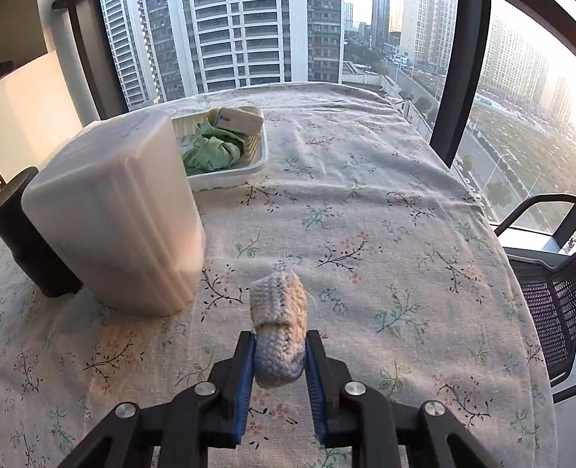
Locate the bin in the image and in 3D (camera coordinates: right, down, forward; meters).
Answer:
[121,218], at (-0.088, -0.011, 0.122)

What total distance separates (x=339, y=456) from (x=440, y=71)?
37.96 inches

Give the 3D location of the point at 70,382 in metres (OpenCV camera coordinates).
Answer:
(-0.176, 0.112, 0.135)

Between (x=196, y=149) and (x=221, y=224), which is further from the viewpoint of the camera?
(x=196, y=149)

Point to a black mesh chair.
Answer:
(573,290)

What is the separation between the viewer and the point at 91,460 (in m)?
0.034

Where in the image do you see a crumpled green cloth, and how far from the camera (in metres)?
(212, 150), 0.272 metres

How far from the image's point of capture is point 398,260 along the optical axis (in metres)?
0.214

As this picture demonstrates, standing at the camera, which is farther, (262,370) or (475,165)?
(475,165)

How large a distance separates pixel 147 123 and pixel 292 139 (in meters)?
0.242

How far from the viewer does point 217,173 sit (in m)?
0.249

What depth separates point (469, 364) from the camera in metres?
0.147

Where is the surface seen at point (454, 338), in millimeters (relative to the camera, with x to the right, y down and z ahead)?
(128, 74, 163)

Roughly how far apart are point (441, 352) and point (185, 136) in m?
0.428

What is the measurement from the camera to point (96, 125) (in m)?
0.530

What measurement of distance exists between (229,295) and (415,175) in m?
0.261

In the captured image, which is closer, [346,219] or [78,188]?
[78,188]

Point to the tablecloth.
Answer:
(364, 213)

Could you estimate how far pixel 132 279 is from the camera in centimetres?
15.1

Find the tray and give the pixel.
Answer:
(256, 160)

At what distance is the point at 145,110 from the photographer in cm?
52.8

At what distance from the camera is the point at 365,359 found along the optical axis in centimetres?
15.7
